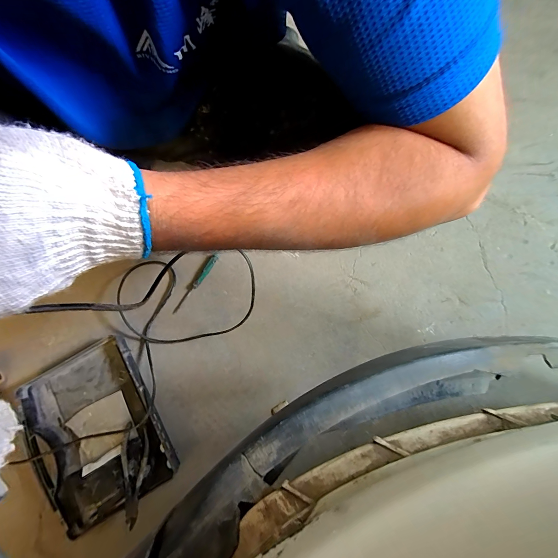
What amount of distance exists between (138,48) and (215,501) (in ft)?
1.025

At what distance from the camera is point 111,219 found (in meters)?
0.125

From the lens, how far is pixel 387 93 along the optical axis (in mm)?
149

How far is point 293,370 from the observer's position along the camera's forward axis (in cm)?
55.2

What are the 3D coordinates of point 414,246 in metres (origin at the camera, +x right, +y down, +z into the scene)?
(0.270, -0.066, 0.552)

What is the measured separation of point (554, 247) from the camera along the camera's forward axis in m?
0.530

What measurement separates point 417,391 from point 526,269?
39.0cm

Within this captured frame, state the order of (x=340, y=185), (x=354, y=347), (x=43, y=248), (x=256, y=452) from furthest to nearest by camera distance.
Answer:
(x=354, y=347) > (x=256, y=452) > (x=340, y=185) > (x=43, y=248)

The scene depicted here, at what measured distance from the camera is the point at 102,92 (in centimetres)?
25.6

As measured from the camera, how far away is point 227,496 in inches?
6.93

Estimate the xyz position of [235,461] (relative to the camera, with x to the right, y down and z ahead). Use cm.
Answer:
(-2.8, 11.8, 18.7)

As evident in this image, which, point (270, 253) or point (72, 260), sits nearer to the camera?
point (72, 260)

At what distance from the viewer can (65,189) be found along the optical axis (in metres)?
0.109

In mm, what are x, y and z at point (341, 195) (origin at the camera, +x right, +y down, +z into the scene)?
(35, -46, 153)

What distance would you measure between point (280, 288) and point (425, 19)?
477mm

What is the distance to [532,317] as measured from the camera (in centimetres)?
52.9

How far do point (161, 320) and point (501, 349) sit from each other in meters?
0.544

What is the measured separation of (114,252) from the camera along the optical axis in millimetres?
139

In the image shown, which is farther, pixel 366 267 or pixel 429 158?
pixel 366 267

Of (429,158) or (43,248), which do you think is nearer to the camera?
(43,248)

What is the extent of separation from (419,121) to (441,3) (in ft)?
0.159

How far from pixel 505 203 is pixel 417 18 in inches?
22.05

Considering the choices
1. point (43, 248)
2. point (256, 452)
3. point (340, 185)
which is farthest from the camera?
point (256, 452)
